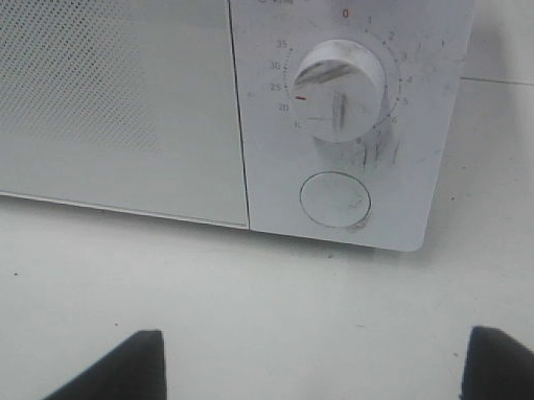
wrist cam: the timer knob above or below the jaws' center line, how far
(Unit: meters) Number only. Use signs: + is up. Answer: 0.051
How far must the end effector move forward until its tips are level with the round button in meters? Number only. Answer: 0.145
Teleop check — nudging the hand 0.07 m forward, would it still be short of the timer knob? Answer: Yes.
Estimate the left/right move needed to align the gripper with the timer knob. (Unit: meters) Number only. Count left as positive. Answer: -0.012
